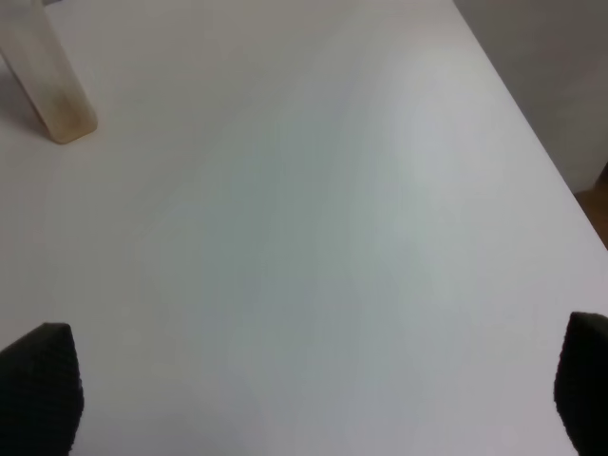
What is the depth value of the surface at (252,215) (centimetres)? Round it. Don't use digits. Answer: forty-two centimetres
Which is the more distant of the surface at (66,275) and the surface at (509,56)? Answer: the surface at (509,56)
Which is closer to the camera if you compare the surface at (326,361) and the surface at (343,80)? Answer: the surface at (326,361)
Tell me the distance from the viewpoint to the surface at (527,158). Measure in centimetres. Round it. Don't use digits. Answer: forty-five centimetres
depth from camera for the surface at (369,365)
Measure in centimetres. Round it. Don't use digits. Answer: thirty-four centimetres
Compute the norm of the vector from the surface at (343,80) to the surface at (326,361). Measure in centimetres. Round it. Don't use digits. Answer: twenty-eight centimetres
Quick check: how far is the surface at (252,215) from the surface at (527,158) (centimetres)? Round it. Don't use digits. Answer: twenty-two centimetres
